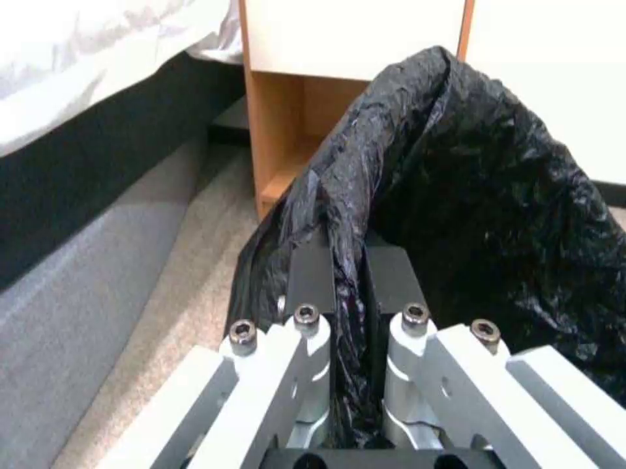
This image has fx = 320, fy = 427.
### How much farther off is point (135, 372) than point (530, 129)? Answer in inches. Just the number.
12.5

### Quick one: depth of point (32, 201)? Answer in inches. Just the number.
14.2

### Please determine whether point (195, 408) is closer to the camera than point (465, 96). (yes/no)
Yes

### Can you estimate how far point (135, 372) is from point (368, 21)? Answer in inches. Just the number.
22.1

### Between point (368, 21) and point (251, 431), what's closest to the camera?
point (251, 431)

